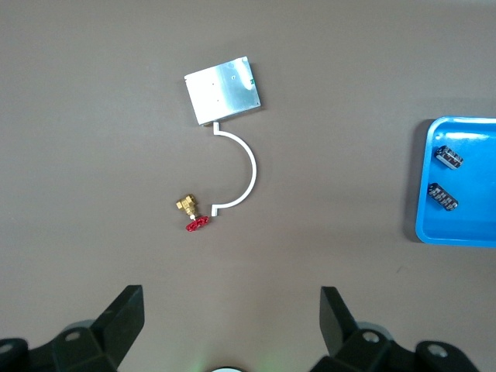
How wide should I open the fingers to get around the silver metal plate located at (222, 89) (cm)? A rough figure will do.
13 centimetres, roughly.
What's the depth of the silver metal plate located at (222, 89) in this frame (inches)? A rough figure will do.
Maybe 23 inches.
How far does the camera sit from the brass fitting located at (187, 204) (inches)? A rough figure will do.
25 inches or so.
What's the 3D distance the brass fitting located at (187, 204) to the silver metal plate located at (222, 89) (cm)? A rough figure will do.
I'd say 25 centimetres.
